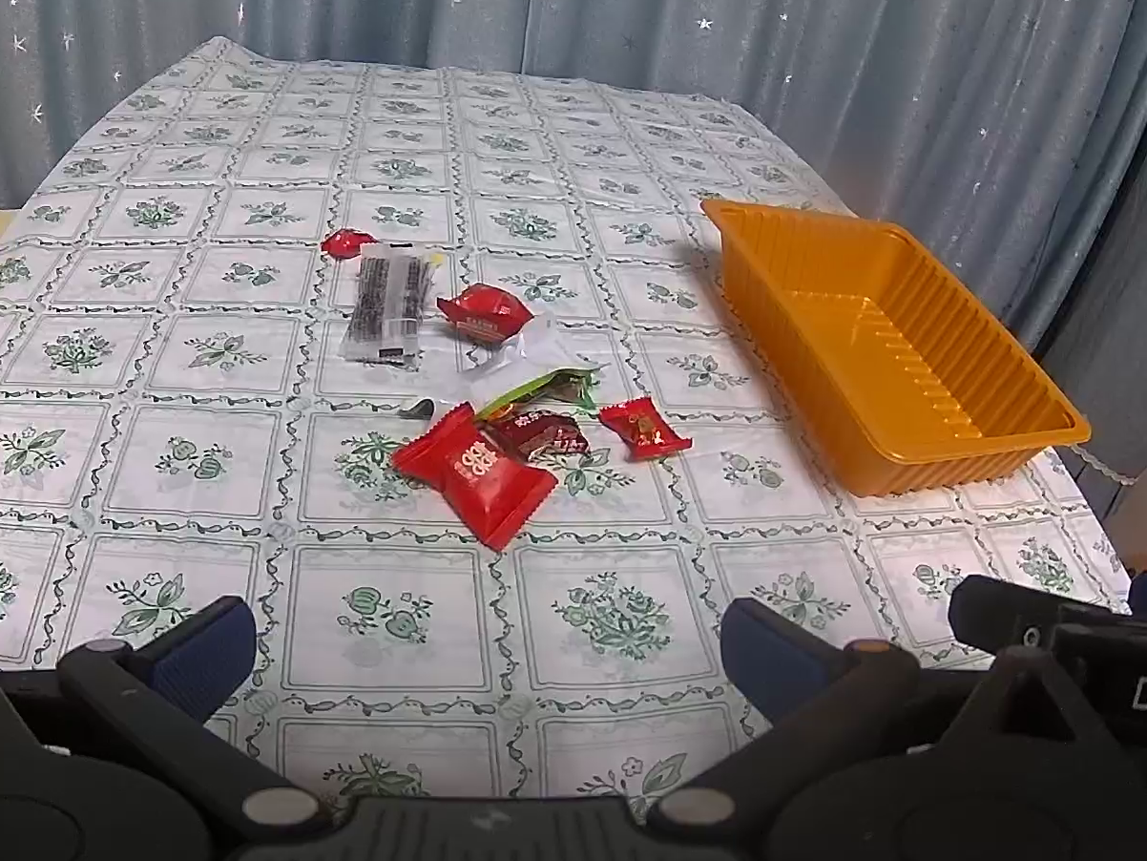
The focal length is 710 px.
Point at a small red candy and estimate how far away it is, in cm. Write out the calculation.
Location: (489, 315)
Opposite edges: (464, 290), (510, 337)
Size in the image = √((510 − 464)² + (337 − 290)²) = 66 px
Real size ≈ 3.9 cm
Distance from the camera = focal length × real size / size in the image = 710 × 3.9 / 66 = 42.0 cm
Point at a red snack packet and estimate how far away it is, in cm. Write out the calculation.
Location: (494, 492)
Opposite edges: (427, 432), (527, 516)
Size in the image = √((527 − 427)² + (516 − 432)²) = 131 px
Real size ≈ 6.2 cm
Distance from the camera = focal length × real size / size in the image = 710 × 6.2 / 131 = 33.6 cm
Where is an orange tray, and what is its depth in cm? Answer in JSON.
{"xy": [907, 384], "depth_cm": 46.9}
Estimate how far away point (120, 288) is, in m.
0.439
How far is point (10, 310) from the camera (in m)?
0.406
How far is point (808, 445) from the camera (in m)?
0.406
